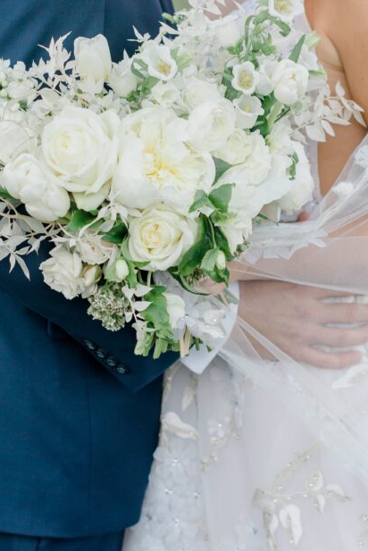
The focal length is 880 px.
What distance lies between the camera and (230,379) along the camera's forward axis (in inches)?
78.2

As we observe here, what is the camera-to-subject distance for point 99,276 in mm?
1405

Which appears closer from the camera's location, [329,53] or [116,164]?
[116,164]

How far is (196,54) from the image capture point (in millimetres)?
1474

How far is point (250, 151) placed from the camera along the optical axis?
1.38 m

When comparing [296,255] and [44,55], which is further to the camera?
[296,255]

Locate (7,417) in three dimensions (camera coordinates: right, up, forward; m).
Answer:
(-0.34, -0.28, 1.74)

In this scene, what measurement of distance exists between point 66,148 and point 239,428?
0.92m

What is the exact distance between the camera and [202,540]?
2.02 m

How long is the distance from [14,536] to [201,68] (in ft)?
3.18

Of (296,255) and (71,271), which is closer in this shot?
(71,271)

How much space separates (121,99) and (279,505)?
0.96 metres

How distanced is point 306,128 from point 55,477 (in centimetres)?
83

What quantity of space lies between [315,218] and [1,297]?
2.14 feet

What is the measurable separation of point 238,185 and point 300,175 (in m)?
0.18

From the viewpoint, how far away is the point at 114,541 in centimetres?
199

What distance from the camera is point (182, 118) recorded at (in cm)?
138

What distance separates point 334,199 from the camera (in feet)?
5.78

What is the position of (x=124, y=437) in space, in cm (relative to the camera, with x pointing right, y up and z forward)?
(-12, -34, 187)

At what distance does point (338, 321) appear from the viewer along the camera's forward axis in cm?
190

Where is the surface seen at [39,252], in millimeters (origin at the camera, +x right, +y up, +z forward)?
(-245, 40, 1502)
